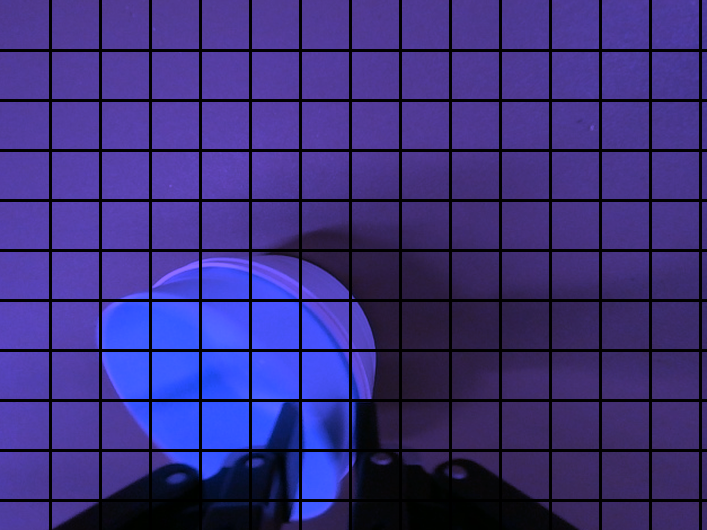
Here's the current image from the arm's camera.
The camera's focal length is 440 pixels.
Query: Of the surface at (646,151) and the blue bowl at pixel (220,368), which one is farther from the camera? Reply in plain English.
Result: The blue bowl at pixel (220,368) sits farther back.
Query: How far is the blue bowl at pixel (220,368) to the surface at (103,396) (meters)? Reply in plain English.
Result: Looks like 0.140 meters.
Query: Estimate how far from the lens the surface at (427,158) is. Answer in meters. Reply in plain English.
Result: Depth: 0.190 meters.
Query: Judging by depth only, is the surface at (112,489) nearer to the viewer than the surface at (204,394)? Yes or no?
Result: no
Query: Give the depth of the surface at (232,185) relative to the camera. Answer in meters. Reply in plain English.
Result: Roughly 0.222 meters.
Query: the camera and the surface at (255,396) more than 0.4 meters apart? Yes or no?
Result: no
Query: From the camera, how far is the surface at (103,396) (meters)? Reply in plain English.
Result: Roughly 0.298 meters from the viewpoint.
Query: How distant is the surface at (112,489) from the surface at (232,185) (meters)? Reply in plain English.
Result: It comes to 0.264 meters.
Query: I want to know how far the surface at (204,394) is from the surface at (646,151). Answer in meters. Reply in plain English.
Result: Somewhere around 0.215 meters.
